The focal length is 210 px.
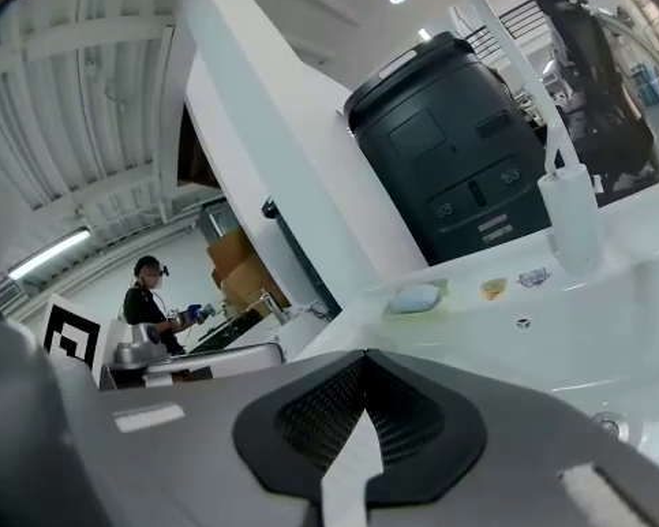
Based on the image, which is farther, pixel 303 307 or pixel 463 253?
pixel 303 307

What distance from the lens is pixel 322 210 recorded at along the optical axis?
497 millimetres

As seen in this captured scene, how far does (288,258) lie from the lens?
1.378m

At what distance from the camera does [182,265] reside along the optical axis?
3.208 meters

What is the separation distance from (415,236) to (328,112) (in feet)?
1.653

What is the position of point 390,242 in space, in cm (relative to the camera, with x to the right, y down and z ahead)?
(16.7, -5.8, 54.4)

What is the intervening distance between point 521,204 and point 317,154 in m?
0.610

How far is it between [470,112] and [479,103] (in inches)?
1.76

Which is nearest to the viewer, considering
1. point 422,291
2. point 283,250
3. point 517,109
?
point 422,291

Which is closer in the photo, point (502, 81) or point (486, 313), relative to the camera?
point (486, 313)

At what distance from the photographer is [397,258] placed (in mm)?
541

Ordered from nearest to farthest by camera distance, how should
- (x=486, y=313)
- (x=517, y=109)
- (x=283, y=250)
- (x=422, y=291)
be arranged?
(x=486, y=313) < (x=422, y=291) < (x=517, y=109) < (x=283, y=250)

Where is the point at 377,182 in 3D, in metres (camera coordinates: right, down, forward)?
(0.142, -0.251, 0.596)

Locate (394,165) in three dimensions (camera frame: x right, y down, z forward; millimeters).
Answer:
(206, -320, 606)

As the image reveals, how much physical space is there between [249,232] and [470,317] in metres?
1.423

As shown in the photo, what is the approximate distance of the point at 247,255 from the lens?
1.539 metres

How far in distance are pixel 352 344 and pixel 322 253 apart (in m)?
0.272

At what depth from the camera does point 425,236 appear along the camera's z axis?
646 millimetres

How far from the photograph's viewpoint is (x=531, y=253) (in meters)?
0.205

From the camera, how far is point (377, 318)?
378 mm

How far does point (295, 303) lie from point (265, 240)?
47.8cm

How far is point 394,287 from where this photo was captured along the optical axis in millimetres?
420

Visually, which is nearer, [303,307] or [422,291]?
[422,291]
